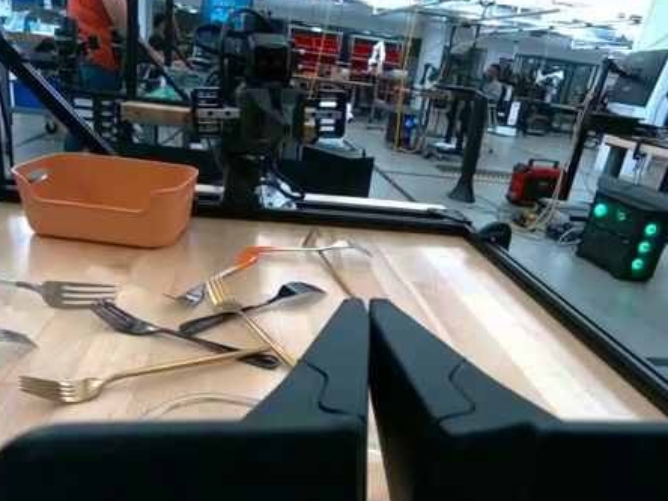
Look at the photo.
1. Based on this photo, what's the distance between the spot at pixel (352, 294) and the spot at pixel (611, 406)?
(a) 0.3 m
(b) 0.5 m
(a) 0.3 m
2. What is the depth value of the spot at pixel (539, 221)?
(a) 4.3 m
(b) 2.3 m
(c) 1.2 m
(a) 4.3 m
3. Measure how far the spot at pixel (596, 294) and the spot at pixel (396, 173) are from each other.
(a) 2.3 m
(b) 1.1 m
(a) 2.3 m
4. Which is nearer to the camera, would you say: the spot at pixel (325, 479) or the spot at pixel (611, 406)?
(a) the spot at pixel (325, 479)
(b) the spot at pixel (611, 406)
(a) the spot at pixel (325, 479)
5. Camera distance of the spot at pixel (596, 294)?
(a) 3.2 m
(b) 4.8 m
(a) 3.2 m
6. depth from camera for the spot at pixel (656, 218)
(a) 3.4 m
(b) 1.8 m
(a) 3.4 m
